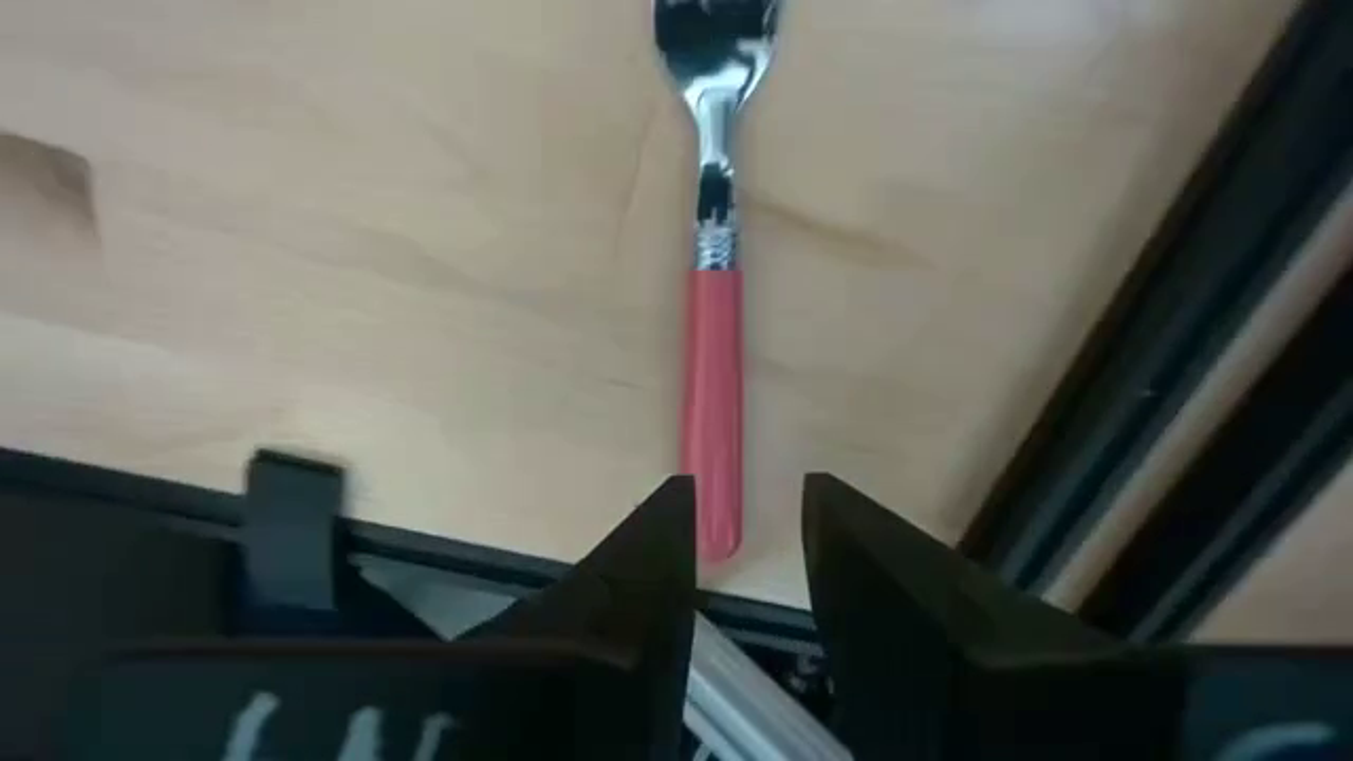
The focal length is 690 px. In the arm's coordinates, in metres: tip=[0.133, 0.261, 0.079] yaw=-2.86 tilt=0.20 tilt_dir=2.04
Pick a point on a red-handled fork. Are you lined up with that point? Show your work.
Red-handled fork: at (715, 318)
Spot straight below the gripper: (708, 287)
Error right in the image ≈ 0.003 m
Error up in the image ≈ -0.009 m
Image right, in the arm's axes = (cos(yaw), sin(yaw)) = (cos(-2.86), sin(-2.86)) = (-0.961, -0.278)
Image up, in the arm's axes = (-sin(yaw), cos(yaw)) = (0.278, -0.961)
Move = error right × image right + error up × image up = 0.003 × (-0.961, -0.278) + (-0.009) × (0.278, -0.961) = (-0.005, 0.008) m
Goal = tip + move = (0.133, 0.261) + (-0.005, 0.008) = (0.128, 0.269) m
Length of the move = √((-0.005)² + 0.008²) = 0.009 m
Lined up (within 0.02 m)? 0.009 < 0.02, so yes
